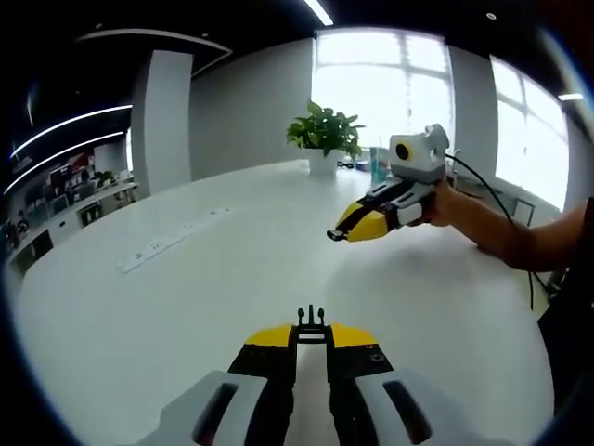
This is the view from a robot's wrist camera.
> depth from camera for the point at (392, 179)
0.27 metres
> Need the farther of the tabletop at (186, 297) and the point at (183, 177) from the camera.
the point at (183, 177)
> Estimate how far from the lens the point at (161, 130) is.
1.64 metres
